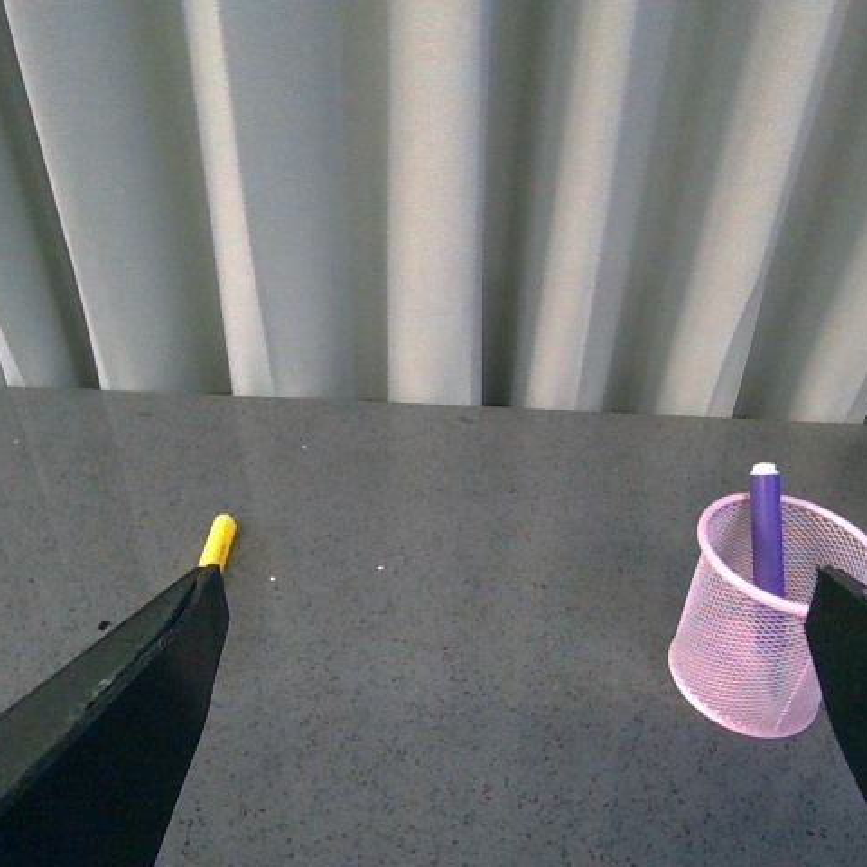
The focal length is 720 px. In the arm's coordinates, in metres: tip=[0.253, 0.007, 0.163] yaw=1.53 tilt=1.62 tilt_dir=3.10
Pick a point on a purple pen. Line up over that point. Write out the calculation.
Purple pen: at (763, 479)
Spot straight below the gripper: below the image
Gap right in the image ≈ 0.158 m
Gap up in the image ≈ 0.240 m
Image right, in the arm's axes = (cos(yaw), sin(yaw)) = (cos(1.53), sin(1.53)) = (0.041, 0.999)
Image up, in the arm's axes = (-sin(yaw), cos(yaw)) = (-0.999, 0.041)
Move = gap right × image right + gap up × image up = 0.158 × (0.041, 0.999) + 0.240 × (-0.999, 0.041) = (-0.233, 0.168) m
New position = tip + move = (0.253, 0.007) + (-0.233, 0.168) = (0.020, 0.175) m
Distance to move = √((-0.233)² + 0.168²) = 0.287 m
Already lined up (within 0.02 m)? 0.287 ≥ 0.02, so no
